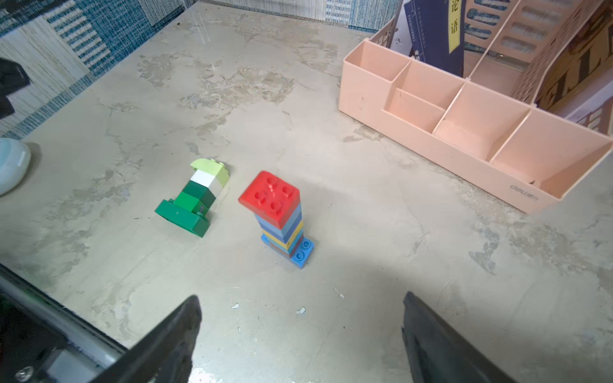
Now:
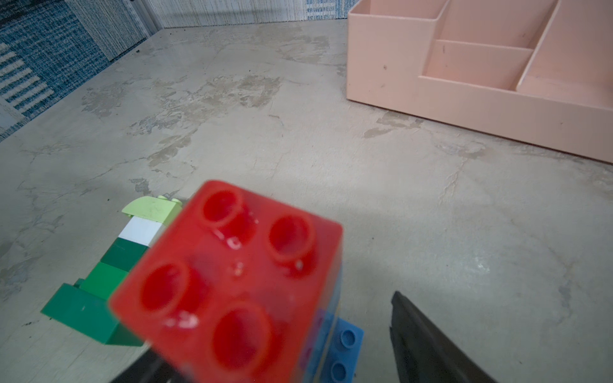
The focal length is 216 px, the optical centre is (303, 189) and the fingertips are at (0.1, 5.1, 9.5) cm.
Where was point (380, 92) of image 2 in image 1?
[359, 112]
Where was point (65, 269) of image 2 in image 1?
[153, 193]
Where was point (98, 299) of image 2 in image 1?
[185, 210]
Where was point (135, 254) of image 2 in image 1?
[201, 190]
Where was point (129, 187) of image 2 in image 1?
[185, 148]
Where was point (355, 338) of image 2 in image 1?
[309, 245]
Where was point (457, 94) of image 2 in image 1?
[401, 127]
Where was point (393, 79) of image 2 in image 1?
[367, 107]
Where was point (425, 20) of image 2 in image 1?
[386, 81]
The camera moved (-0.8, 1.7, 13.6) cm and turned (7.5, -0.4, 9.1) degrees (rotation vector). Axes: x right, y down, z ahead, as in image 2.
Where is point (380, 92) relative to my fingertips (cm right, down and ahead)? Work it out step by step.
In image 1: (359, 112)
Lens distortion: small
Corrected for the turn = (359, 112) rotated by (-7.5, 0.4, -9.1) degrees = (348, 135)
Parallax in y = 135 − 92 = 43 px
Pixels from centre = 135 − 189 = -54 px
Depth = (focal length × move down − pixels from centre × move ahead) / parallax = (216 × 1.7 − (-54) × 13.6) / 43 = (367.2 − (-734.4)) / 43 = 1101.6 / 43 = 25.6 cm
Right of the camera ≈ 9.2 cm
Down from the camera ≈ -10.8 cm
Offset = (right, down, depth) − fingertips = (9.2, -10.8, 25.6) − (0.1, 5.1, 9.5) = (9.1, -15.9, 16.1) cm
Would the fingertips close on that exact spot? no
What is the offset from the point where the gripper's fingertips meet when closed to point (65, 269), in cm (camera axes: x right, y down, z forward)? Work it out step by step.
In image 1: (153, 193)
Lens distortion: small
Corrected for the turn = (153, 193) rotated by (-7.5, 0.4, -9.1) degrees = (157, 245)
Parallax in x = 157 − 65 = 92 px
Pixels from centre = 157 − 303 = -146 px
Depth = (focal length × move right − pixels from centre × move ahead) / parallax = (216 × (-0.8) − (-146) × 13.6) / 92 = (-172.8 − (-1985.6)) / 92 = 1812.8 / 92 = 19.7 cm
Right of the camera ≈ -21.8 cm
Down from the camera ≈ 6.9 cm
Offset = (right, down, depth) − fingertips = (-21.8, 6.9, 19.7) − (0.1, 5.1, 9.5) = (-21.9, 1.8, 10.2) cm
Would the fingertips close on that exact spot? no
